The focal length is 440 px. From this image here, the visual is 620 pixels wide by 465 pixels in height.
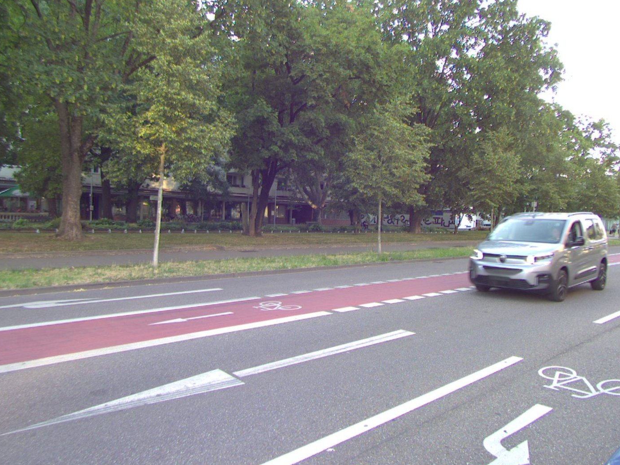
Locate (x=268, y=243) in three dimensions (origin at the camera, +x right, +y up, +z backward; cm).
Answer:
(-199, -50, -2107)

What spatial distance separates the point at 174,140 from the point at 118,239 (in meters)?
8.45

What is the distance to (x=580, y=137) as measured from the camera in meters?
49.8

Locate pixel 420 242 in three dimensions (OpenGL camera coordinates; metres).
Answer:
(6.96, -0.61, -28.54)

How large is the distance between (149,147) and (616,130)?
208 ft

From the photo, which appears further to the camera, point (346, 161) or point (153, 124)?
point (346, 161)

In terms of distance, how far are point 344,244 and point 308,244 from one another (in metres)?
2.68

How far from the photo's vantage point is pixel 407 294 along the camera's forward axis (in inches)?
374

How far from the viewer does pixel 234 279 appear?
11477 millimetres

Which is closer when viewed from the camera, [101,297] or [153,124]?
[101,297]

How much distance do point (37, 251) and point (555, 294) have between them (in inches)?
571

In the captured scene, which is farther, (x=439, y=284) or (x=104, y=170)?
(x=104, y=170)

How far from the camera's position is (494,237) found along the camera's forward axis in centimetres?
1064

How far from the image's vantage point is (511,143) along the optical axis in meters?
29.7

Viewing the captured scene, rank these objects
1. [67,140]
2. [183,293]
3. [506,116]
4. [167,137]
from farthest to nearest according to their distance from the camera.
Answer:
[506,116] > [67,140] > [167,137] > [183,293]

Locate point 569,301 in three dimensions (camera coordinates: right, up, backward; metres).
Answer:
(5.05, -1.29, -9.03)

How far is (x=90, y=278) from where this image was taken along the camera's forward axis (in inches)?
397

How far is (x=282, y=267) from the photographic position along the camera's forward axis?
44.9 ft

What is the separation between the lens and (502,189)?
25.5 m

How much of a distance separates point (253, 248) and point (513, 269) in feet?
40.0

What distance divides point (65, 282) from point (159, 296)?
8.17 ft

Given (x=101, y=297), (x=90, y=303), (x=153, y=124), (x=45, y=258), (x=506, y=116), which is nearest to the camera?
(x=90, y=303)

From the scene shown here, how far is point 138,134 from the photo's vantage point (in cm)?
1122
